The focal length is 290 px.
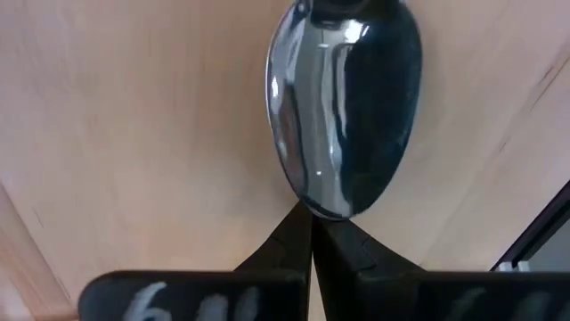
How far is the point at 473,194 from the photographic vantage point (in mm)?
136

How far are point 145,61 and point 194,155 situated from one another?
32 millimetres

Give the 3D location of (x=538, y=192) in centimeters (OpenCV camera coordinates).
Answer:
(12.7, 1.5, 14.4)

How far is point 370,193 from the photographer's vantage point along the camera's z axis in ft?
0.299

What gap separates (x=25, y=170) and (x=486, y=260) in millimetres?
226

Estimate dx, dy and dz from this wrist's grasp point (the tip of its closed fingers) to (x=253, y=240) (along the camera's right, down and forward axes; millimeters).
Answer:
(-25, 14, 16)

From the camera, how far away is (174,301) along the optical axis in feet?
0.116

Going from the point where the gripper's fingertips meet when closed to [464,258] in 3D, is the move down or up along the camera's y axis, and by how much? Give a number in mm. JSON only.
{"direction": "down", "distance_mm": 36}

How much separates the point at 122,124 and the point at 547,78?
0.148 meters

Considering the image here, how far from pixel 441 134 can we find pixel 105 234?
13.4 cm

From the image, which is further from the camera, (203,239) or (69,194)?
(203,239)

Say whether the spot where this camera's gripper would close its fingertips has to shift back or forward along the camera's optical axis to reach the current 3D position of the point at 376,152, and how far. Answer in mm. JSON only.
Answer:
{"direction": "back", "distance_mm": 23}

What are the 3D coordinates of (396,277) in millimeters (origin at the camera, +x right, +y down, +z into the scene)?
(17, 17, 43)

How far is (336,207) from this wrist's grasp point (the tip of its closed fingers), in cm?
2.1

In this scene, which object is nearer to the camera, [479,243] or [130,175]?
[130,175]

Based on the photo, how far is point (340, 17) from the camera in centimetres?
7.0

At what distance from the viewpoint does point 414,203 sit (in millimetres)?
132

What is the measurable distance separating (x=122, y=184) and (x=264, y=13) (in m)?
0.071

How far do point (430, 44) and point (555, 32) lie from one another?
46 mm

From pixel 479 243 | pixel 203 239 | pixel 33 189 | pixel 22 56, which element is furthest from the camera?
pixel 479 243

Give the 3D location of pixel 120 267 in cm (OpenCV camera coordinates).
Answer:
(-6.9, 4.3, 12.0)

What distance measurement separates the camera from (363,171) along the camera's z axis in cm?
8.8

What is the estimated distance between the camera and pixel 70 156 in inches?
3.46

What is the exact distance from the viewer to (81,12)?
0.069 metres

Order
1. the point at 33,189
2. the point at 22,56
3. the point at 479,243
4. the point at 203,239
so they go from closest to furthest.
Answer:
the point at 22,56, the point at 33,189, the point at 203,239, the point at 479,243

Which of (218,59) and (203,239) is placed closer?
(218,59)

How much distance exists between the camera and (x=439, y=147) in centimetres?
11.5
